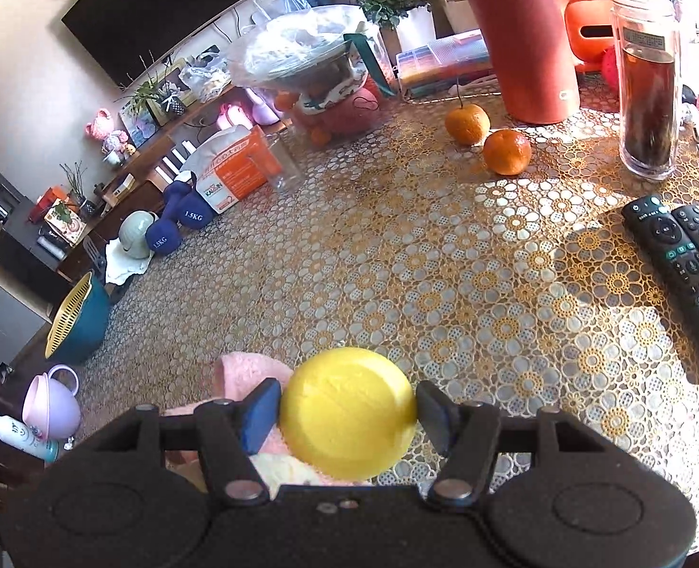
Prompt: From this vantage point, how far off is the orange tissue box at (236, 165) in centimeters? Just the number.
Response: 49.8

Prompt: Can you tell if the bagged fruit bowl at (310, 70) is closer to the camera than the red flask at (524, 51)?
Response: no

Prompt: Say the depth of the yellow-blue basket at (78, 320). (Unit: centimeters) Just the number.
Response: 46.6

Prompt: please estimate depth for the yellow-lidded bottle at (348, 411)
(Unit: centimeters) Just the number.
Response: 12.2

